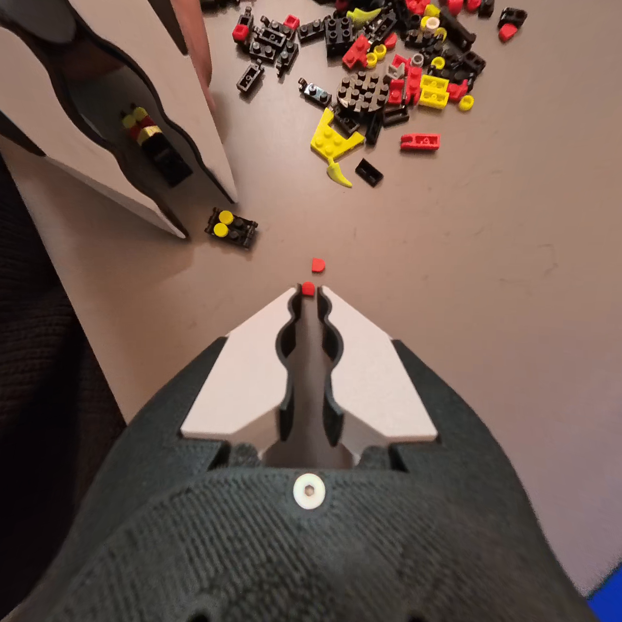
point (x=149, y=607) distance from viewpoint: 37 mm
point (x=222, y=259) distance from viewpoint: 163 mm
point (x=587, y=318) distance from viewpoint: 151 mm
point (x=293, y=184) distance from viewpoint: 164 mm
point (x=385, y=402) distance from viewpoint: 72 mm
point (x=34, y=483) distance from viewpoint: 150 mm
